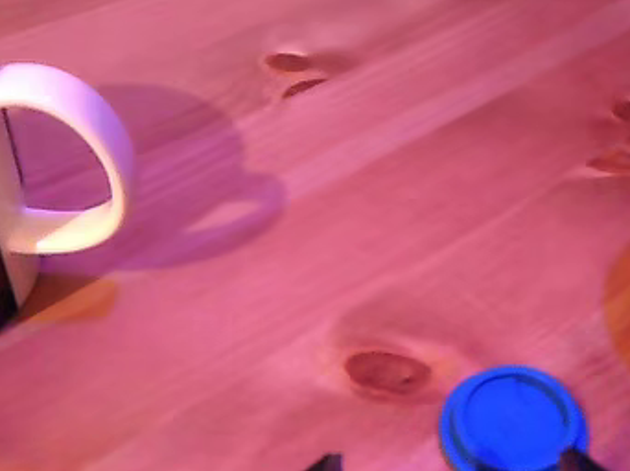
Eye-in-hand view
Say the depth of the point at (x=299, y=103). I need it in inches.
around 11.8 inches
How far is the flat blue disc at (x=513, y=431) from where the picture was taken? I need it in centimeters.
around 19.3 centimeters
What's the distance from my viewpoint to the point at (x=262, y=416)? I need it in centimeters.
around 20.6 centimeters
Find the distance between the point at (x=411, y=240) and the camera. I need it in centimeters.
around 25.0 centimeters
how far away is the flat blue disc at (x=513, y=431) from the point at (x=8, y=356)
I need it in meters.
around 0.128 meters
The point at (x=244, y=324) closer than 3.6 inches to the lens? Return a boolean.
false
